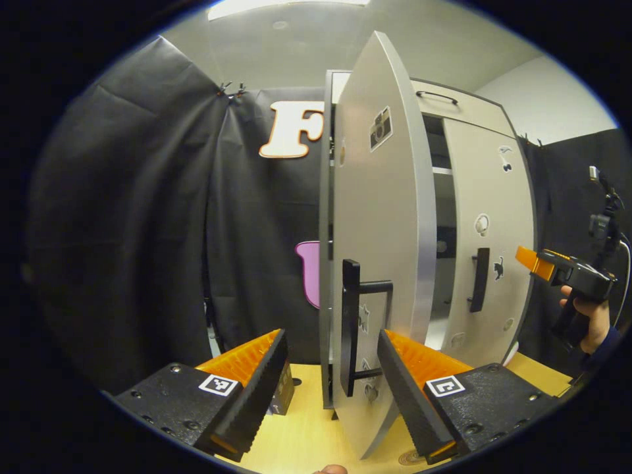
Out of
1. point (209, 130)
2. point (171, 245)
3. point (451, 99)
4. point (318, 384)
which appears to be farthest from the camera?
point (318, 384)

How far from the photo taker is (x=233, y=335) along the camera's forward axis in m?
0.673

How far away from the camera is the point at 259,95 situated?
666mm

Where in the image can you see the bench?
(303,428)

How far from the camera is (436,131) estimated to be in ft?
1.367

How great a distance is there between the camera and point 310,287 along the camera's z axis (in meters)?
0.705

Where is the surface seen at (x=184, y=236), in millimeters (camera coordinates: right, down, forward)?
(-388, -3, 531)

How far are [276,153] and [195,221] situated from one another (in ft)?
1.217

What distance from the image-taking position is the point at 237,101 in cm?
67.5

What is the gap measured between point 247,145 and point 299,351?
91.8 centimetres

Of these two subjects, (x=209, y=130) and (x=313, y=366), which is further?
(x=313, y=366)

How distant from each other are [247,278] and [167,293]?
0.989 ft

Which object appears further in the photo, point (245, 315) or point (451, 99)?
point (245, 315)

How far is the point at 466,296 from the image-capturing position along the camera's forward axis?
13.20 inches

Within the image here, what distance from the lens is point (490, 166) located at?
33.7 centimetres

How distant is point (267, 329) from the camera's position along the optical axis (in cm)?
72.7

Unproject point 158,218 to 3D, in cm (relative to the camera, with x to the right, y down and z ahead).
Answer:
(-40.7, -5.4, 43.2)

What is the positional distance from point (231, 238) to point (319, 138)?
49.1 cm
